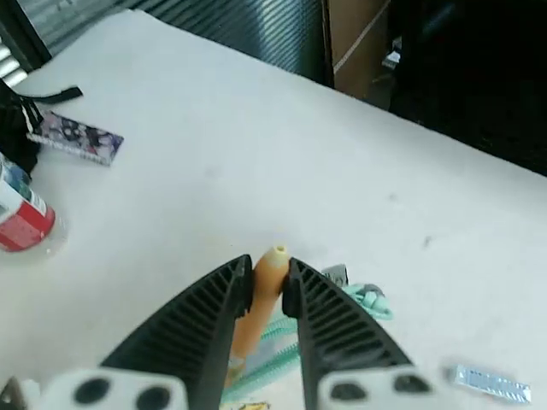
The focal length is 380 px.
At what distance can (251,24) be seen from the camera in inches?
36.66

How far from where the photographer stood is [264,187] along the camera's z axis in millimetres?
454

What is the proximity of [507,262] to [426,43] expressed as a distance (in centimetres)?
35.4

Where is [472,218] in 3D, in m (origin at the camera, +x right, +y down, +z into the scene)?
(0.209, 0.014, 0.424)

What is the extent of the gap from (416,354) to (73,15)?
688mm

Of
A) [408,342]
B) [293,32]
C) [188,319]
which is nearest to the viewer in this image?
[188,319]

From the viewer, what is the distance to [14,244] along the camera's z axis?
38.2cm

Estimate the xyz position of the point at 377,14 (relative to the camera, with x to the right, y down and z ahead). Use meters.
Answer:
(0.300, -0.598, 1.210)

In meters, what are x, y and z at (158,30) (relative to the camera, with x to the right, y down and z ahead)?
(-0.195, -0.277, 0.612)

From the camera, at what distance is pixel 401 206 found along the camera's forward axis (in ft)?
1.424

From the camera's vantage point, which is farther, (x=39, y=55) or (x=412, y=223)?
(x=39, y=55)

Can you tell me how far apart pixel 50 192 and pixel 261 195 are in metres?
0.252

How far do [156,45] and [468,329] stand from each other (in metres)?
0.565

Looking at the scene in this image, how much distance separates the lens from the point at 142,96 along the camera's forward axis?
0.539 meters

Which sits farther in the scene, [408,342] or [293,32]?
[293,32]

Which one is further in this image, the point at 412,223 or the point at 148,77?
the point at 148,77

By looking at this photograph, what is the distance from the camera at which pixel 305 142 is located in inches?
19.10

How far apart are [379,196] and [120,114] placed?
1.178ft

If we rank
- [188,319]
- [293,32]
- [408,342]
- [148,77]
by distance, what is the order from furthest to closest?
[293,32] > [148,77] > [408,342] > [188,319]

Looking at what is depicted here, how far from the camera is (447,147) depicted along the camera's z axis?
472 millimetres

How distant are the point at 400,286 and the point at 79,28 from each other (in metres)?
0.637

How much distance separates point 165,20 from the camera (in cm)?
72.8

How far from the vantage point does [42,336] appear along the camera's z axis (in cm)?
37.6
